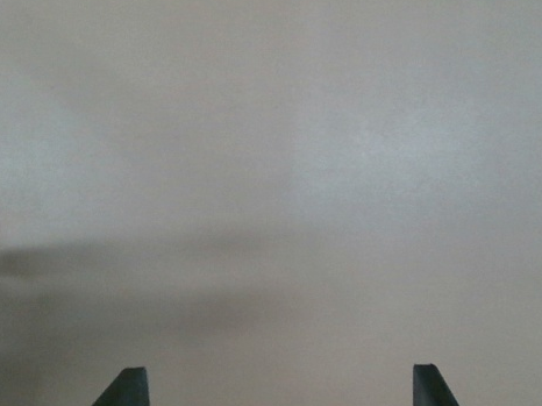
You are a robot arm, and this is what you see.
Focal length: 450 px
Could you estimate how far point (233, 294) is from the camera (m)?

Approx. 0.556m.

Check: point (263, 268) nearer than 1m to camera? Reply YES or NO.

YES.

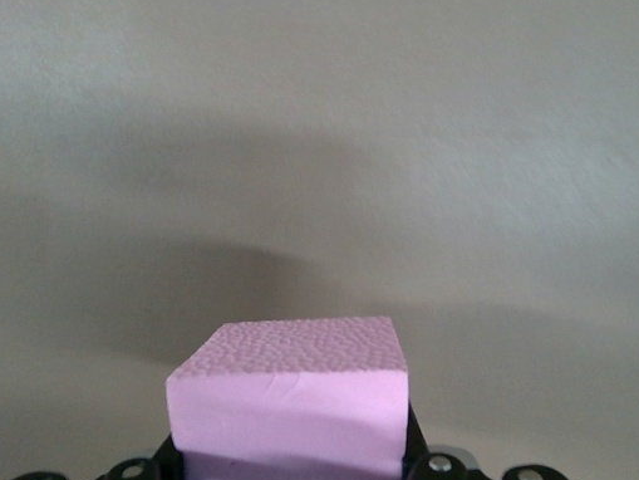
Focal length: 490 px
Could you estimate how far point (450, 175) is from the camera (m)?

Approx. 0.249m.

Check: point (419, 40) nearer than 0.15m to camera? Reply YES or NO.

NO.

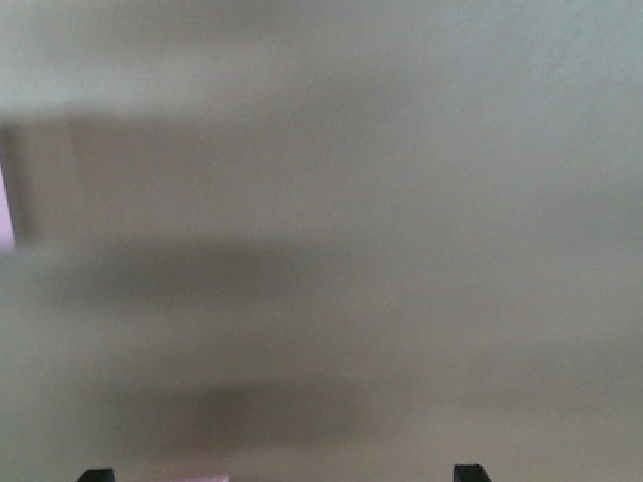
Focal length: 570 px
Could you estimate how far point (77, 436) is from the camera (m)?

Approx. 0.310m.

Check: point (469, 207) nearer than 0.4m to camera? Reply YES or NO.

YES.

